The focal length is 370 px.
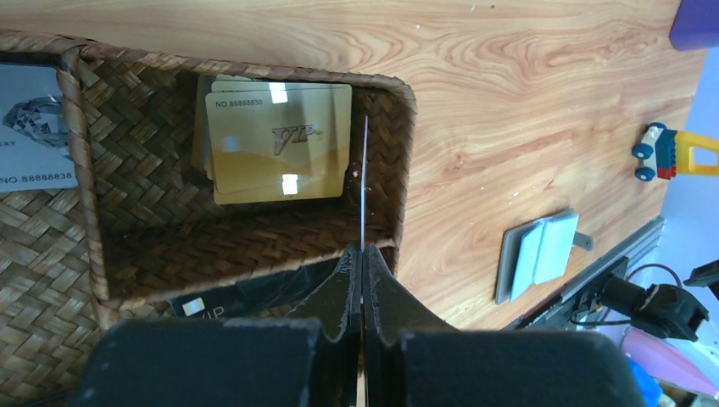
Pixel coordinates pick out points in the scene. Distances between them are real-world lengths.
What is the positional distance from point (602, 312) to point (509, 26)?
0.663 meters

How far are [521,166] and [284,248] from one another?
0.327m

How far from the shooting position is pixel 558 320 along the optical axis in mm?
645

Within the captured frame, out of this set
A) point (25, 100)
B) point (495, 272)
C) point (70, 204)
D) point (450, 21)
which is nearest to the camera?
point (25, 100)

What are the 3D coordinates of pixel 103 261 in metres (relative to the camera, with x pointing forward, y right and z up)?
(0.135, -0.098, -0.020)

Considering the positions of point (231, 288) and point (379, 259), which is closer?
point (379, 259)

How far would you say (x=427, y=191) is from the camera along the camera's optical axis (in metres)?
0.345

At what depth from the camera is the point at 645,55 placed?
534 millimetres

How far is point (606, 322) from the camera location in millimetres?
750

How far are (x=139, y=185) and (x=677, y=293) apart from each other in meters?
0.797

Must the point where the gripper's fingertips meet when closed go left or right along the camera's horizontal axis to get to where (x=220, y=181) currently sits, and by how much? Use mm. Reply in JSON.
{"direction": "left", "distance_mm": 79}

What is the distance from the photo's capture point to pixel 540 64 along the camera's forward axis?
388 millimetres

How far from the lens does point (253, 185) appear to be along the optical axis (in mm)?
214

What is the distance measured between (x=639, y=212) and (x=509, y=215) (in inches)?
18.99

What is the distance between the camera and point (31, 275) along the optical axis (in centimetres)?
18.6

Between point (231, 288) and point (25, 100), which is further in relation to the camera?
point (231, 288)

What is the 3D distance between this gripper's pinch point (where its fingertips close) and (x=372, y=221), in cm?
9.6

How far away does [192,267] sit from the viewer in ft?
0.567

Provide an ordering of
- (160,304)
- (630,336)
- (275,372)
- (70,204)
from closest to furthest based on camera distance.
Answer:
(275,372)
(70,204)
(160,304)
(630,336)

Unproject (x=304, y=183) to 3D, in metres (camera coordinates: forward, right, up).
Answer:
(0.234, -0.039, 0.015)

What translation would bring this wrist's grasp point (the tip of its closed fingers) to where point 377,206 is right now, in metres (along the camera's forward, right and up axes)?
(0.093, 0.009, 0.018)

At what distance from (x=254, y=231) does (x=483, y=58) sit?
10.18 inches

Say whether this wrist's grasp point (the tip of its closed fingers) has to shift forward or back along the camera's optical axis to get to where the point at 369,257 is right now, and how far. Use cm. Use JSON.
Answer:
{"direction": "back", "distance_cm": 2.6}

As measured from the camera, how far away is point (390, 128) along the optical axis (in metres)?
0.217

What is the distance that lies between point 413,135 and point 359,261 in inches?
4.28

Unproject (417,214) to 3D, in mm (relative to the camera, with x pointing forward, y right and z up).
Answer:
(346, 48, -7)
